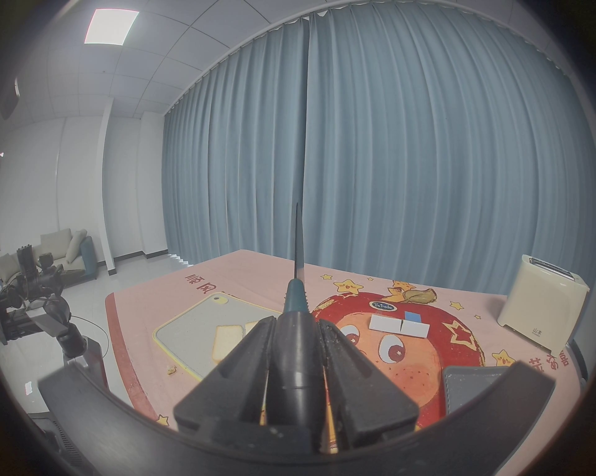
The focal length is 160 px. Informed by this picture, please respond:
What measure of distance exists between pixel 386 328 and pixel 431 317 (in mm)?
134

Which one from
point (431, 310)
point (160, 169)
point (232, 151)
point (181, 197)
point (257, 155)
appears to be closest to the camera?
point (431, 310)

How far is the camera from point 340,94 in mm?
799

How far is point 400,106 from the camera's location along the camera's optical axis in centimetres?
67.1

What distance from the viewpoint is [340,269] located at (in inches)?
42.83

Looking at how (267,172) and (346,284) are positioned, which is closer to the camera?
(346,284)

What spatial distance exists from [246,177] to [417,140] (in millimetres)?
1305

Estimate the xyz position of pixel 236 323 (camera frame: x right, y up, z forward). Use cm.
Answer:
(-12.0, -16.7, 28.1)

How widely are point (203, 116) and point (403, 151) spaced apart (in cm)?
214.8

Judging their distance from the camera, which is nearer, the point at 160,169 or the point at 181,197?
the point at 181,197

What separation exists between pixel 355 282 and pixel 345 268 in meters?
0.659

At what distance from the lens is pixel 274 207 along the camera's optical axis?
120.4cm

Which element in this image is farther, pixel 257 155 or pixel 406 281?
pixel 257 155

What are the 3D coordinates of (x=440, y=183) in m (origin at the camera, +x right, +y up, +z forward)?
(0.765, 0.293, 0.661)

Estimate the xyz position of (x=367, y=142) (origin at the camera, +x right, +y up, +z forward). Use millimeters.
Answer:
(410, 570, 823)

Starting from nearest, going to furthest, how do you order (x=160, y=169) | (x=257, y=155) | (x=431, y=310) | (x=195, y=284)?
(x=431, y=310) < (x=195, y=284) < (x=257, y=155) < (x=160, y=169)

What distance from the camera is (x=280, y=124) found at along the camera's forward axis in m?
1.055

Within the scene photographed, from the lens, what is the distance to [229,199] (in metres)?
1.477

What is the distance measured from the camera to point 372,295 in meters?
0.390

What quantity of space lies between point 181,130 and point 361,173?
261.4cm

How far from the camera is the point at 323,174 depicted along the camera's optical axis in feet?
3.313

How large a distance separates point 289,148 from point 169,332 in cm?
117.1

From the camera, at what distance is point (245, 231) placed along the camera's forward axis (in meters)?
1.463
